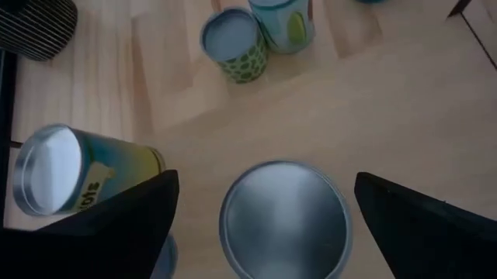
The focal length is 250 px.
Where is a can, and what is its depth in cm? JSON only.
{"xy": [283, 15], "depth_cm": 22.8}
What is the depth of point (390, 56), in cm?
22.1
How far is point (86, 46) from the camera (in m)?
0.397
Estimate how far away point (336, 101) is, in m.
0.227
